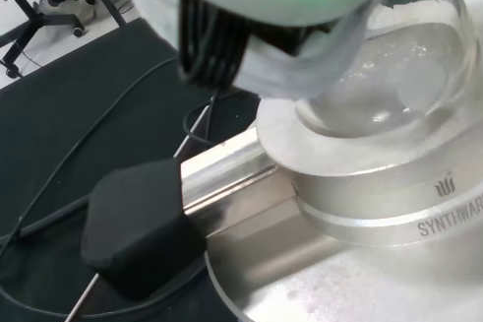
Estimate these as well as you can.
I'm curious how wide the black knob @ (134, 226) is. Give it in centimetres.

3.2 cm

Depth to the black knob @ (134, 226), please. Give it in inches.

Roughly 6.5 in.

